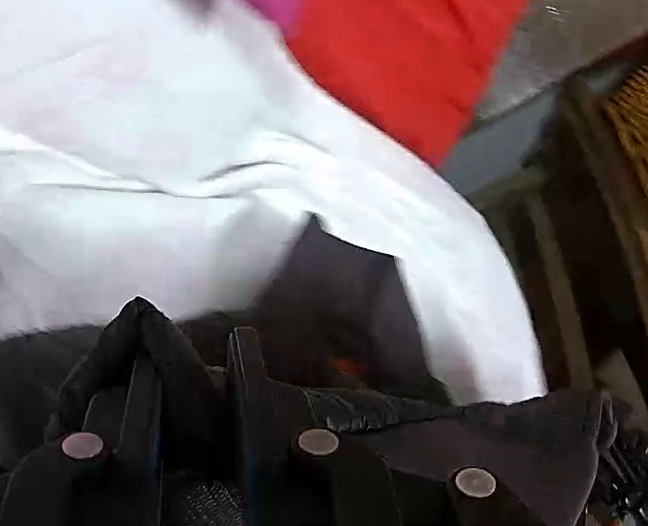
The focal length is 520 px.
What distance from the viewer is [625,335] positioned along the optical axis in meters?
0.935

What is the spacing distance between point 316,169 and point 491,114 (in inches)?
29.26

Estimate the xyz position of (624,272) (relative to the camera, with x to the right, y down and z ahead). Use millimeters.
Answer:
(645, 36, 962)

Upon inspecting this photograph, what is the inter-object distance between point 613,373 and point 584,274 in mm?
212

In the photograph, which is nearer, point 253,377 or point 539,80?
point 253,377

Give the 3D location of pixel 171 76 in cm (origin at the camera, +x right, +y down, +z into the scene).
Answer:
(-8.2, -10.4, 26.4)

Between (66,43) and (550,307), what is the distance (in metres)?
1.050

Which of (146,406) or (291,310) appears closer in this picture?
(146,406)

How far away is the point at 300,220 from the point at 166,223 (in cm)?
11.3

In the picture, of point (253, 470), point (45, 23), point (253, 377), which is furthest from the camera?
point (45, 23)

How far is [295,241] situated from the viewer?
31.8 centimetres

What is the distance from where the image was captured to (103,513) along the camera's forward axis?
0.066 meters

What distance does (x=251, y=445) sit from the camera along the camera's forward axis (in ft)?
0.271

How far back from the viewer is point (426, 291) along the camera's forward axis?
0.476 m

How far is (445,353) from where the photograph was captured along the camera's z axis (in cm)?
46.8

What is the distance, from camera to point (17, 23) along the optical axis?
0.643 ft

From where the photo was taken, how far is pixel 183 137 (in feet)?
0.944

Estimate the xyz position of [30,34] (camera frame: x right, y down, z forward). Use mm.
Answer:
(-138, -111, 202)

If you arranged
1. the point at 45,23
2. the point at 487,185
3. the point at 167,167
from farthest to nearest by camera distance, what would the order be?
the point at 487,185 → the point at 167,167 → the point at 45,23

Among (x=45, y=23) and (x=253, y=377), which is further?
(x=45, y=23)

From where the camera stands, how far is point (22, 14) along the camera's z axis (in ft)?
0.641

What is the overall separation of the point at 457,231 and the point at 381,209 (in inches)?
7.10

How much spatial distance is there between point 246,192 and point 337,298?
91 mm
